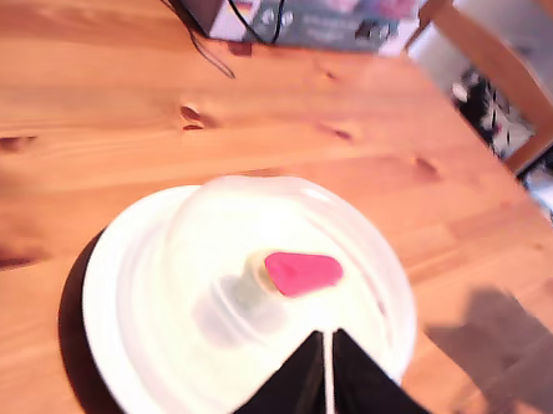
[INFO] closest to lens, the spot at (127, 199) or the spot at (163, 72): spot at (127, 199)
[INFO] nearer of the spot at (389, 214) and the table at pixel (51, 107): table at pixel (51, 107)
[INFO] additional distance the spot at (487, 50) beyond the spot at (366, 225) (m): 0.533
